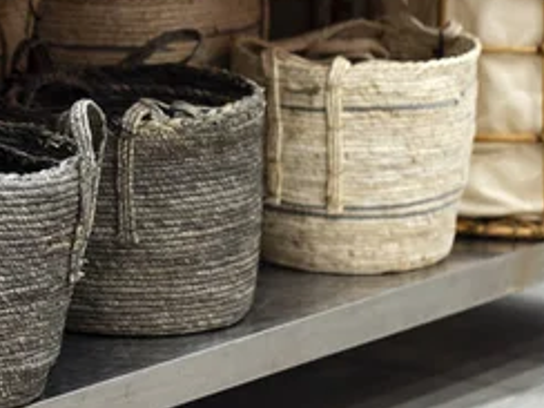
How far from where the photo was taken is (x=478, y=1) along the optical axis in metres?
4.53

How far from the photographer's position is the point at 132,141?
371cm

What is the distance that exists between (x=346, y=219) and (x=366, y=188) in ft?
0.17

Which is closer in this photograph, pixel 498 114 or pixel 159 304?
pixel 159 304

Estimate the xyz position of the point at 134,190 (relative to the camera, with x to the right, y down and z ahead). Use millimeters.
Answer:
(-157, -15, 3759)

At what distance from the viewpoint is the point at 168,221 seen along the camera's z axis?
381 centimetres

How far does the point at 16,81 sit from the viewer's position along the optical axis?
13.4 ft

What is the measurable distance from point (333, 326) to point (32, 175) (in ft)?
2.61

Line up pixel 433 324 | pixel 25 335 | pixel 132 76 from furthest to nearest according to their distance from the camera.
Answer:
pixel 433 324 → pixel 132 76 → pixel 25 335

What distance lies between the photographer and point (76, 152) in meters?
3.61

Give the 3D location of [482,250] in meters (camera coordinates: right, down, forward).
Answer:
(0.29, 0.07, 4.58)

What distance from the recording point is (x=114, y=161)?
3.73 m

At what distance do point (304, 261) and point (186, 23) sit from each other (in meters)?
0.35

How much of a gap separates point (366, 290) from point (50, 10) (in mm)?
570

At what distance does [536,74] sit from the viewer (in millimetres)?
4562

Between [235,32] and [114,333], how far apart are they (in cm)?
72

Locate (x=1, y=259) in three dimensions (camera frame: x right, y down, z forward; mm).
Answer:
(-279, 57, 3390)

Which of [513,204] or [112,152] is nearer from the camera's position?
[112,152]

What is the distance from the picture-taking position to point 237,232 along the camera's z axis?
12.8ft

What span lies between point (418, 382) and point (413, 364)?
0.12 metres

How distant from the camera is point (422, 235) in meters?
4.33

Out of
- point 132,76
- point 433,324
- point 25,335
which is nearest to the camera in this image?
point 25,335
